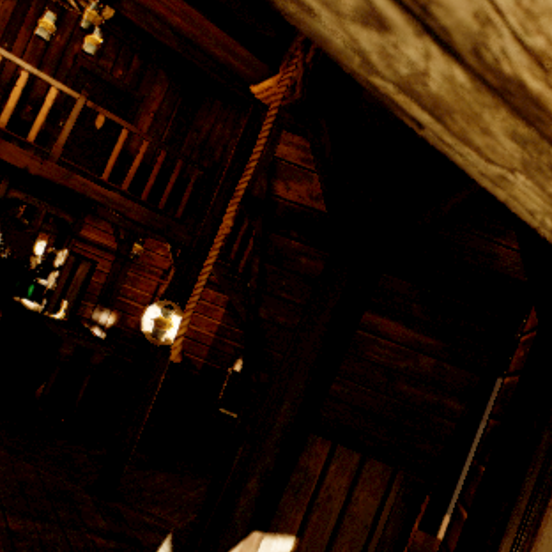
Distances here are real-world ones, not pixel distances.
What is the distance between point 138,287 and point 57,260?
2126 millimetres

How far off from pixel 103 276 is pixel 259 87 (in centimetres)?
949

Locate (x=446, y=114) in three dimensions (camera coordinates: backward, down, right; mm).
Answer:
(-365, -101, 110)

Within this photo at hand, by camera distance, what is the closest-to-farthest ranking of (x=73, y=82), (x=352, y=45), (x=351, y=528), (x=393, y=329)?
(x=352, y=45) < (x=393, y=329) < (x=351, y=528) < (x=73, y=82)

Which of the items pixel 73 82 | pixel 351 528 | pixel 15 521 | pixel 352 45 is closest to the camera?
pixel 352 45

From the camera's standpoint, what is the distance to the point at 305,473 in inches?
124

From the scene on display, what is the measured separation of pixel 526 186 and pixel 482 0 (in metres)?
0.19

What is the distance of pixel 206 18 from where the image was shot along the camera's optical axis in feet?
6.22

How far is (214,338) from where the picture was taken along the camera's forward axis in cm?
1054

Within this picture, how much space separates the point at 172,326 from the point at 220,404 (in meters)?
3.21

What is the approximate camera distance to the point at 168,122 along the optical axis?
11.5 m

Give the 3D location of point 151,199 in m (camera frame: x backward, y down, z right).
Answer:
(-11.32, -1.37, -2.29)

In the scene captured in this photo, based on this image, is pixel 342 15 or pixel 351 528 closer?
pixel 342 15

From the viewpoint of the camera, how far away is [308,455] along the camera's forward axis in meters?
3.17

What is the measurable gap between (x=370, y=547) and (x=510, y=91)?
10.4 ft

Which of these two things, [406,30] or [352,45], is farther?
[352,45]

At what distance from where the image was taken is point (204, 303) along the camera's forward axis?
10722 millimetres

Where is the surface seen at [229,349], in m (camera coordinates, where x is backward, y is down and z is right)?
(-10.44, 1.40, -0.81)

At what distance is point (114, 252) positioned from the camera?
36.5 feet

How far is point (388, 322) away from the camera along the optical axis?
8.33 feet

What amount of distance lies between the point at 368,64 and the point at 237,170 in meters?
5.53

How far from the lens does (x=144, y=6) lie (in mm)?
2001
